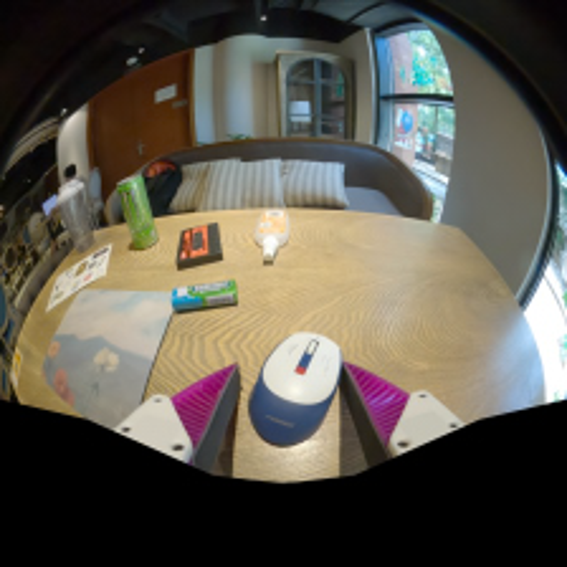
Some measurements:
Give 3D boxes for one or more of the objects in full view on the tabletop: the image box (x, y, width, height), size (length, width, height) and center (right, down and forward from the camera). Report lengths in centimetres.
1. blue and green package: [172, 278, 66, 33], [8.3, 2.5, 2.3], [-9.8, 2.0, 26.6] cm

